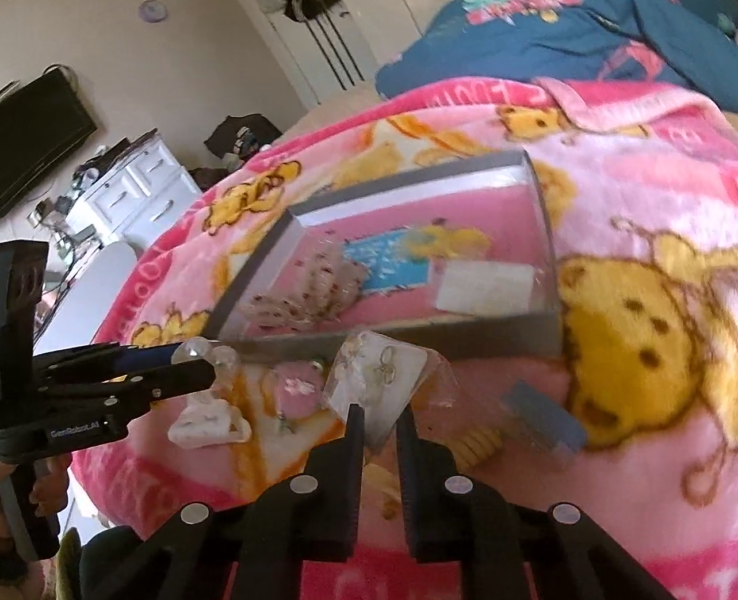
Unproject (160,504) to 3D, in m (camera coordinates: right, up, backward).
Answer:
(-0.185, -0.173, -0.231)

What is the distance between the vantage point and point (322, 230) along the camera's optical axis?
440mm

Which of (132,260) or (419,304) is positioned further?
(132,260)

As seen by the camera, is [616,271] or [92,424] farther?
[616,271]

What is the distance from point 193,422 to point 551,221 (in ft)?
1.149

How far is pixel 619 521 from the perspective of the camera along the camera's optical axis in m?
0.109

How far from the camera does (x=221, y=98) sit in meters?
2.184

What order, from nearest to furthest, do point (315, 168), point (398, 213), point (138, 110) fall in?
point (398, 213) < point (315, 168) < point (138, 110)

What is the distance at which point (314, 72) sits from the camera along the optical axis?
2921 mm

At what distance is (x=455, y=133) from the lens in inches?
18.41

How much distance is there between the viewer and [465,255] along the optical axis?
10.69 inches

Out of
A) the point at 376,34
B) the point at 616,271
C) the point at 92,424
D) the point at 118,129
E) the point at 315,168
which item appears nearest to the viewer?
the point at 92,424

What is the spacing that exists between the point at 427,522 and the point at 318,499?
0.082ft

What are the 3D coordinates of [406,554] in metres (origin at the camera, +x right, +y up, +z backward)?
(0.019, -0.131, -0.148)

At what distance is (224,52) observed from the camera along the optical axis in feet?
7.155

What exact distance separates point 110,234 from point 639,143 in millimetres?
1637

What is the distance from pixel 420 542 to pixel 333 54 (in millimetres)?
3616

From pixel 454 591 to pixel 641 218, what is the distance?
0.997 ft

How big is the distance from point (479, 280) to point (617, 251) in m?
0.117

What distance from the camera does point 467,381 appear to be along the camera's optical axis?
0.688ft

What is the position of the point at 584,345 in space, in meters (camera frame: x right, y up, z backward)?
(0.133, -0.026, -0.188)

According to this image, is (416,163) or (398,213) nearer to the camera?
(398,213)

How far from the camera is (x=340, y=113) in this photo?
1083 millimetres
